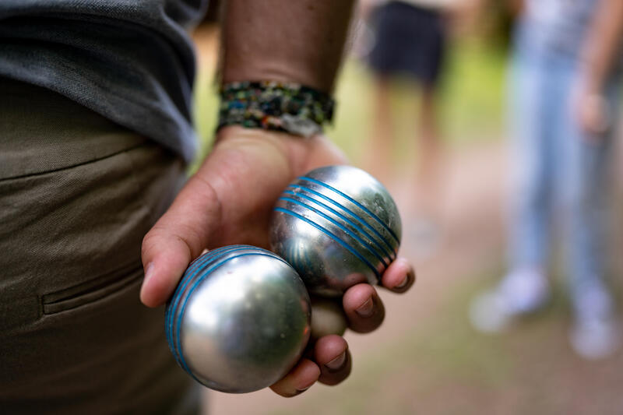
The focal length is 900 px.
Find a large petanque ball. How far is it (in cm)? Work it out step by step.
Pixel: (238, 318)
Edges: (199, 382), (277, 256)
Size in the image = sqrt((277 - 199)^2 + (382 - 256)^2) = 148 px
Real size ≈ 7.3 cm
Distance from the camera = focal length * real size / size in the image = 900 * 7.3 / 148 = 44.4 cm
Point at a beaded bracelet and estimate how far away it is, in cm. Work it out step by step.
Pixel: (275, 107)
Edges: (220, 103), (332, 112)
Size in the image = sqrt((332 - 220)^2 + (112 - 103)^2) = 112 px
Real size ≈ 6.4 cm
Distance from the camera = focal length * real size / size in the image = 900 * 6.4 / 112 = 51.4 cm
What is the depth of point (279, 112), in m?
0.514
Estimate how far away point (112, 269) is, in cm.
47.0
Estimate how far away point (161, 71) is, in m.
0.493
